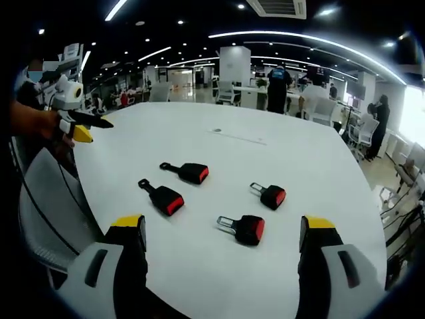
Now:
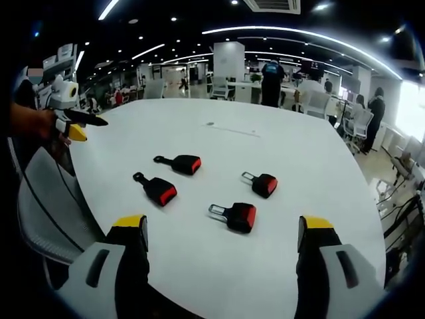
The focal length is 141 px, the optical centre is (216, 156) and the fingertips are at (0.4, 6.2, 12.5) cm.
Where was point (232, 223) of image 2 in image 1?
[240, 236]
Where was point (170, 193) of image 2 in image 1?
[178, 203]
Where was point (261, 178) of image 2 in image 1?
[269, 189]
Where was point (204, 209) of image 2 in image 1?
[212, 221]
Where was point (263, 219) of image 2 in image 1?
[271, 231]
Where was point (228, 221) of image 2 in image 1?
[236, 234]
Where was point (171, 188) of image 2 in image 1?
[178, 198]
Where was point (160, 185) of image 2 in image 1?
[167, 194]
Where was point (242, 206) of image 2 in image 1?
[251, 218]
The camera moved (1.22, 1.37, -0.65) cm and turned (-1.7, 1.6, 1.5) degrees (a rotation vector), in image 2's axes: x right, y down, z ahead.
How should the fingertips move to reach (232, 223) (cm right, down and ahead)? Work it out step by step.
In image 1: (240, 236)
Lens distortion: too large to triangulate
Depth ≈ 23.4 cm
Right of the camera ≈ 2.9 cm
Down from the camera ≈ 12.2 cm
Offset = (right, down, depth) − fingertips = (2.9, 12.2, 23.4) − (0.4, 6.2, 12.5) = (2.5, 6.0, 10.9) cm
Is that point where the fingertips would close? no
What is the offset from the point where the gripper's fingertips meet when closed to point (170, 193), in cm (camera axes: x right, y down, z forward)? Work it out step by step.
In image 1: (178, 203)
Lens distortion: small
With the camera's turn undone = (178, 203) rotated by (1.7, -1.6, -1.5) degrees = (175, 200)
Shift in y = 200 − 193 = 7 px, too small to triangulate
Depth ≈ 29.2 cm
Right of the camera ≈ -10.0 cm
Down from the camera ≈ 8.0 cm
Offset = (right, down, depth) − fingertips = (-10.0, 8.0, 29.2) − (0.4, 6.2, 12.5) = (-10.4, 1.8, 16.7) cm
Is that point where the fingertips would close? no
